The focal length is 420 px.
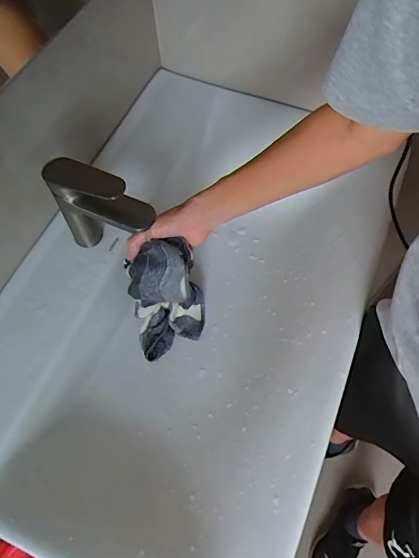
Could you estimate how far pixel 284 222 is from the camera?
79.0cm

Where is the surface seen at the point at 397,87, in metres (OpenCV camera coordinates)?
(0.153, -0.156, 0.342)

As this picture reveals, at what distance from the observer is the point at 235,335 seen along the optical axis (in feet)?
2.32

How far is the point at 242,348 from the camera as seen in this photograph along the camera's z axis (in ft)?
2.25

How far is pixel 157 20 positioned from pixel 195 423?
0.71 m

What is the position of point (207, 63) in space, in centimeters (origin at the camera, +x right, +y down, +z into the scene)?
(-0.4, -49.4, 96.1)

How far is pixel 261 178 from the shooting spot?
529mm

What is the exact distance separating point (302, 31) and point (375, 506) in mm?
993

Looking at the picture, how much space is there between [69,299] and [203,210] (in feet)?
0.78

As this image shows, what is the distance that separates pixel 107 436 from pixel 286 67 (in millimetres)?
728

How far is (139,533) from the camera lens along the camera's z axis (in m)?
0.52

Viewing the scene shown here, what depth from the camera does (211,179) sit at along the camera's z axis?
2.699 ft

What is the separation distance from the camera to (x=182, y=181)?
2.531ft

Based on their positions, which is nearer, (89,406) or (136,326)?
(89,406)

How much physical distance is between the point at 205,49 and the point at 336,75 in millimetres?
634

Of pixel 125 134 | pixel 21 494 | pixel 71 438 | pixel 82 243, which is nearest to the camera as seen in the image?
pixel 21 494

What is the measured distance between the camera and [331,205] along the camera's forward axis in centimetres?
73.9

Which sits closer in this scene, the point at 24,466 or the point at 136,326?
the point at 24,466

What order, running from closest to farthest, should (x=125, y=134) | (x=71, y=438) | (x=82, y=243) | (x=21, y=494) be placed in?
(x=21, y=494) → (x=71, y=438) → (x=82, y=243) → (x=125, y=134)

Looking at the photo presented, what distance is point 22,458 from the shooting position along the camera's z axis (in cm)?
55.2

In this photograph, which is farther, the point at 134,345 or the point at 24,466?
the point at 134,345

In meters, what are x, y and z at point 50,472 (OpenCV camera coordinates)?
(-0.210, 0.256, 0.555)
